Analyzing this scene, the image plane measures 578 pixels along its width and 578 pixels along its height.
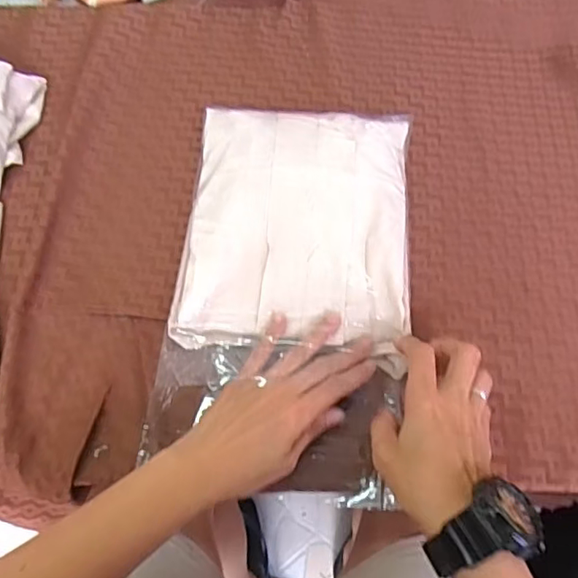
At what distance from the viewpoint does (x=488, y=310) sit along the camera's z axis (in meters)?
0.50

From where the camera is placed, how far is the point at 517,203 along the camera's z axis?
1.807ft

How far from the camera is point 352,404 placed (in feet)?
1.52

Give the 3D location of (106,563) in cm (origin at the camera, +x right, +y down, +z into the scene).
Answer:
(-11.3, 16.9, 33.7)

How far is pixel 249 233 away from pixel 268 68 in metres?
0.23

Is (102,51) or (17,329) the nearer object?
(17,329)

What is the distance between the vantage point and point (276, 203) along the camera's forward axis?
50.9cm

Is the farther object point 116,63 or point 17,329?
point 116,63

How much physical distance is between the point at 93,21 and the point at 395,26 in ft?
1.18

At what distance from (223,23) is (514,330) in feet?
1.57

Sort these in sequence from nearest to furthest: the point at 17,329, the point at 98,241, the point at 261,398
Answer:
the point at 261,398 → the point at 17,329 → the point at 98,241

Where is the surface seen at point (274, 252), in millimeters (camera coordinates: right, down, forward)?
(-14, -33, 494)

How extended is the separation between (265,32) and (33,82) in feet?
0.86

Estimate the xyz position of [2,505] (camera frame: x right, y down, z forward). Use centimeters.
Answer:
(-23.4, 17.7, 44.6)

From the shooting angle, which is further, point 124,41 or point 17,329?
point 124,41

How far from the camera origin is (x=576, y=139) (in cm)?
58.3

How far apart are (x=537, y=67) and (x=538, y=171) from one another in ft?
0.46

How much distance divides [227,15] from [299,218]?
312mm

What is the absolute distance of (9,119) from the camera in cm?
55.7

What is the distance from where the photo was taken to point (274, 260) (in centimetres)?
49.1

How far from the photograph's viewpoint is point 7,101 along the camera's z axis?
558 millimetres

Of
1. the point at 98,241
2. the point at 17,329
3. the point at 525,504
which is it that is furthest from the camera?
the point at 98,241

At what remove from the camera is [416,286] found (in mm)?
509
